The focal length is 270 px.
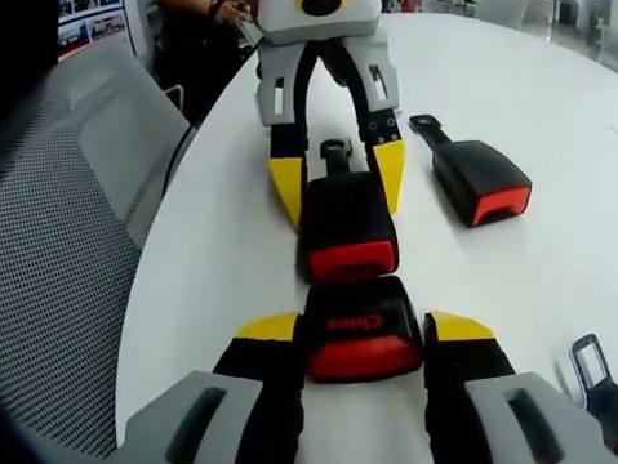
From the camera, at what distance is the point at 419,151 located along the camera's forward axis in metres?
0.23

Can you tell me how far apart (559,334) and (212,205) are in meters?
0.28

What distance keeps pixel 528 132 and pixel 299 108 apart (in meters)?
0.25

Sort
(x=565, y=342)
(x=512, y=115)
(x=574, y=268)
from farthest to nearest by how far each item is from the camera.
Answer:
1. (x=512, y=115)
2. (x=574, y=268)
3. (x=565, y=342)

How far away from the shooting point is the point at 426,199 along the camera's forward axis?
18.6cm

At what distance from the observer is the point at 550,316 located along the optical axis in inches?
4.11

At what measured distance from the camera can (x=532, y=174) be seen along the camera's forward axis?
174 mm

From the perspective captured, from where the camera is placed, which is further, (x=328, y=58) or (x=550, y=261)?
(x=328, y=58)

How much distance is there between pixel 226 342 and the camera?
0.15 meters

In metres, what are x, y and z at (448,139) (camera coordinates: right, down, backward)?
(0.127, -0.083, -0.215)

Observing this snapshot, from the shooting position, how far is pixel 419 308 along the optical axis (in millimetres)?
136

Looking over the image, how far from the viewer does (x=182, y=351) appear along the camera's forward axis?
147mm

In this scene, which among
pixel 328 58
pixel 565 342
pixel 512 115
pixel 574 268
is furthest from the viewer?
pixel 512 115

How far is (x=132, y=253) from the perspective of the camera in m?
0.32

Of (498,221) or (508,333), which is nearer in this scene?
(508,333)

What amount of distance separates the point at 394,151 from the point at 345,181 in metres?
0.04

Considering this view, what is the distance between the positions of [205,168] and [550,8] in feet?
19.79

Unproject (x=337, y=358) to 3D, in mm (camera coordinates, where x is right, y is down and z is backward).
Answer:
(9, 51, -100)

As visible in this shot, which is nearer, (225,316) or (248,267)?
(225,316)

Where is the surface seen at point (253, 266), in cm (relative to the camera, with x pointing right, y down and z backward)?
(-3.8, 2.3, -18.1)

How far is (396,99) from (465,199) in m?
0.08

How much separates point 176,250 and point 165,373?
0.332 feet

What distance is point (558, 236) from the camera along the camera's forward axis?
13.2 cm
